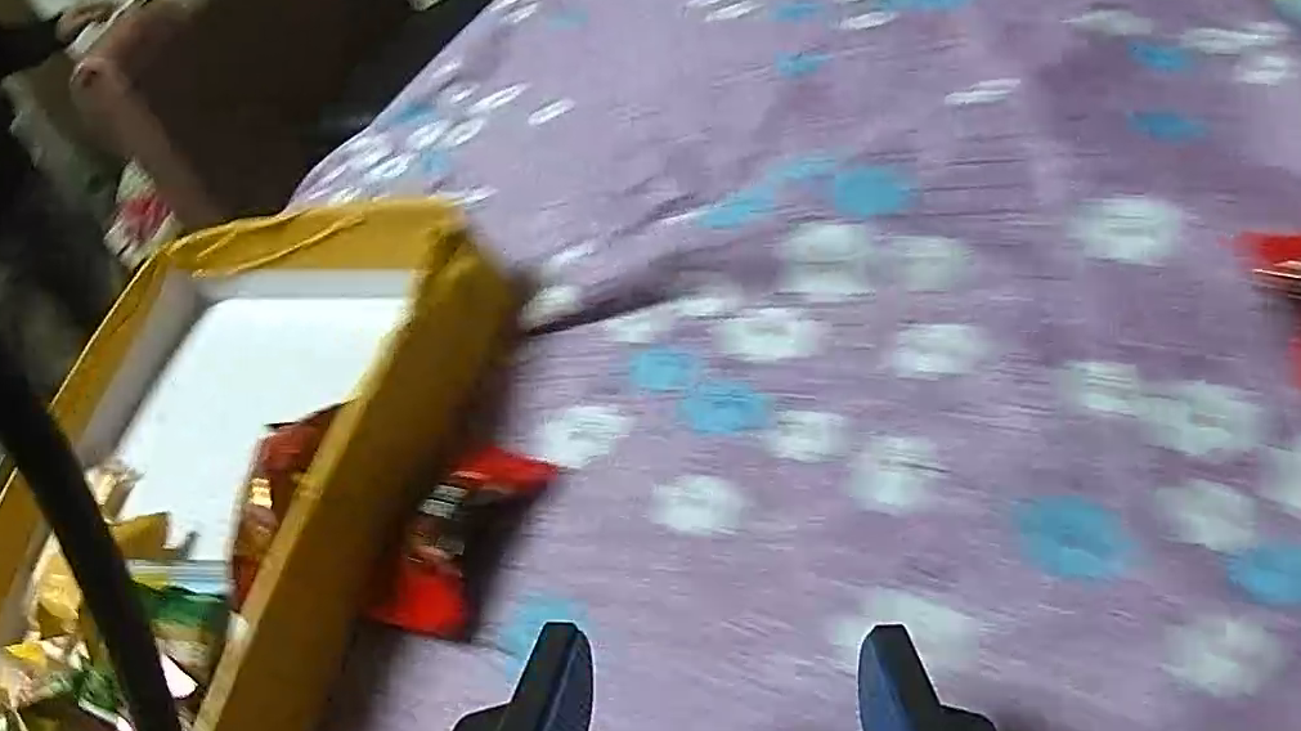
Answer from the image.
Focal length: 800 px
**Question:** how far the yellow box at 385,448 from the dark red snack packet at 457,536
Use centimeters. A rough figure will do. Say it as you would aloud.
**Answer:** Four centimetres

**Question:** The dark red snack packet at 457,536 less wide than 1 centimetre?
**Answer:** No

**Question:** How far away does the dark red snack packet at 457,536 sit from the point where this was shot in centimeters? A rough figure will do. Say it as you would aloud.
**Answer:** Twenty centimetres

